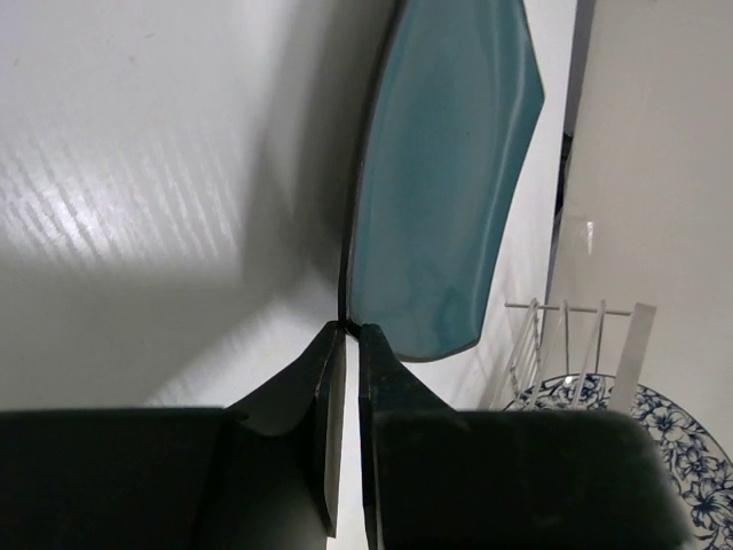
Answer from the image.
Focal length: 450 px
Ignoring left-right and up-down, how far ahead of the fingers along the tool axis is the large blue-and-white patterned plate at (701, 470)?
Roughly 2.8 centimetres
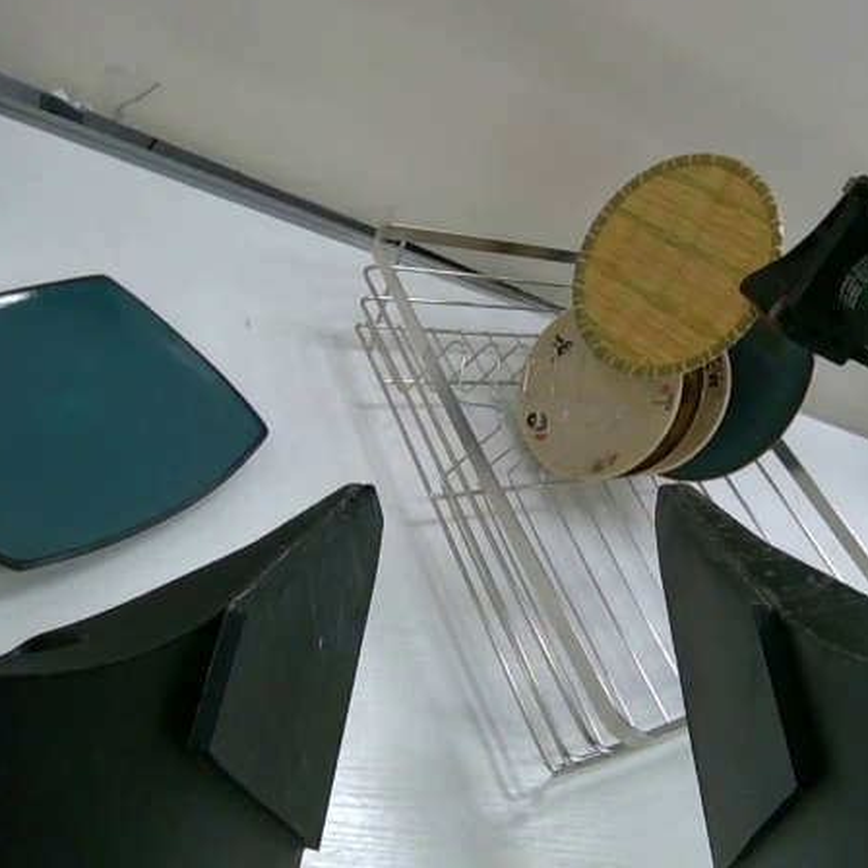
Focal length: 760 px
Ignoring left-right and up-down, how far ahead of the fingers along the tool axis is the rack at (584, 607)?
Roughly 15.7 centimetres
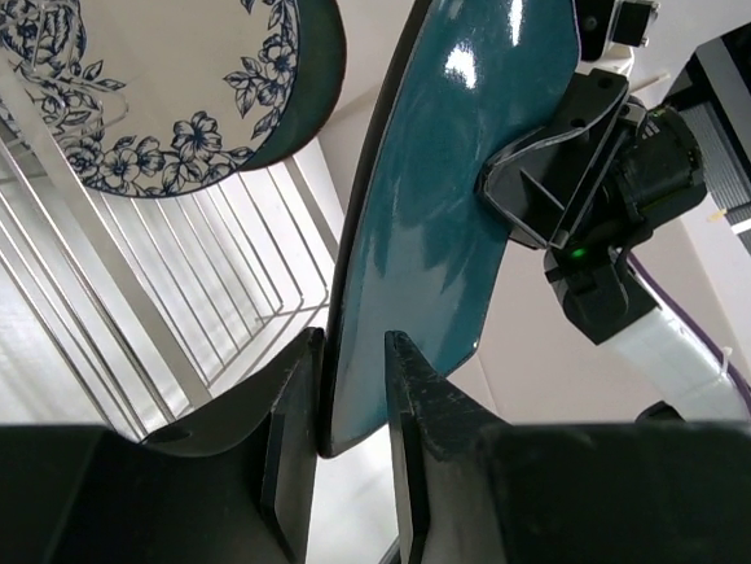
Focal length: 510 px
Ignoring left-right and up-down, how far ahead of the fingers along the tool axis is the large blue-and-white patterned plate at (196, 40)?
Roughly 26.8 centimetres
